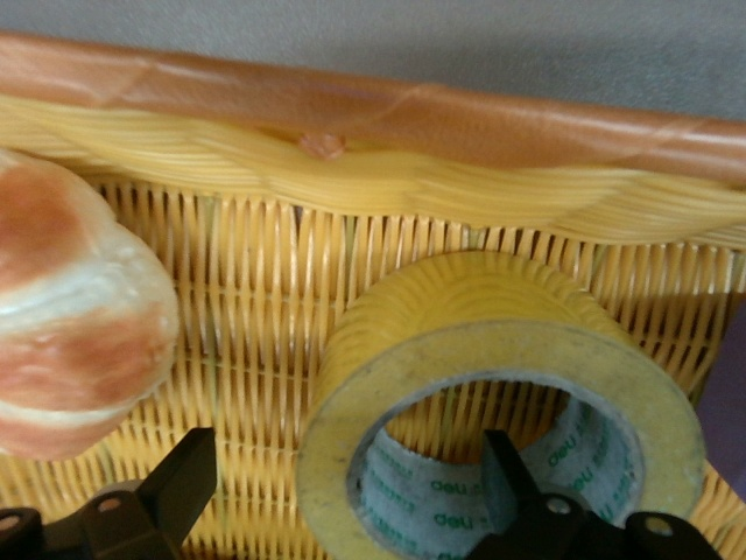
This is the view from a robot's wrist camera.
1. When the croissant at 70,303 is moved to the tape at 501,303, does it go right or left in the photo?
right
2. down or up in the image to keep the gripper away from the tape at 501,303?
down
